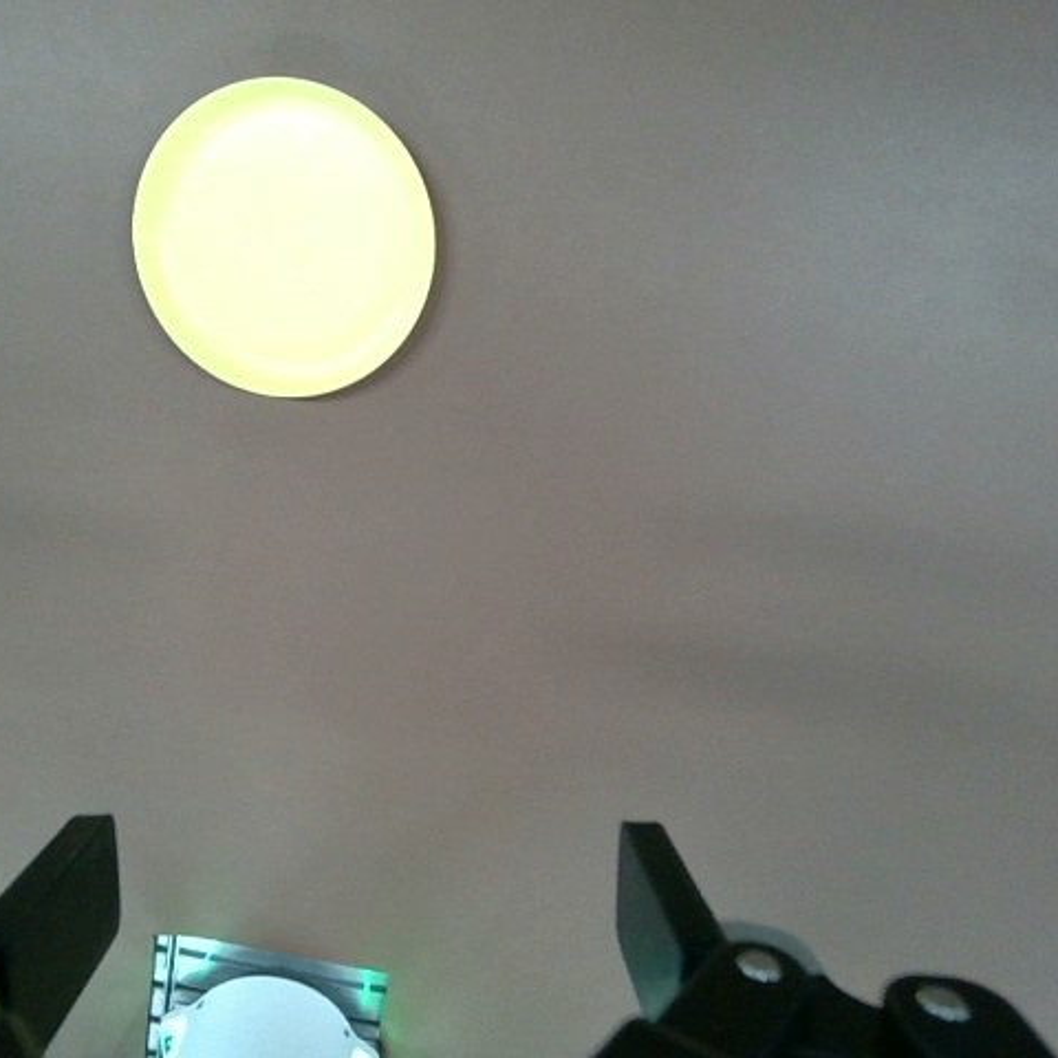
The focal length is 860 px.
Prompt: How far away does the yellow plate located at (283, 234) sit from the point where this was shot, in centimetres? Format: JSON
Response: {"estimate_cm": 52.6}

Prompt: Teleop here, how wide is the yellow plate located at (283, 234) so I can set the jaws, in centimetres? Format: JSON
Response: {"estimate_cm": 18.7}

